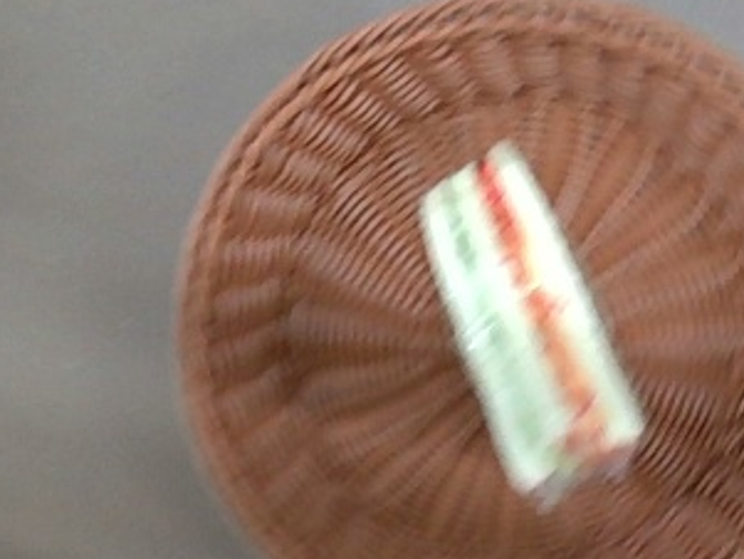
If you stood beside the camera facing the same way as the lens, which side is the sandwich on, right or left? Right.
Which thirds line could the sandwich reach without crossing the centre of the frame: right or left? Right.
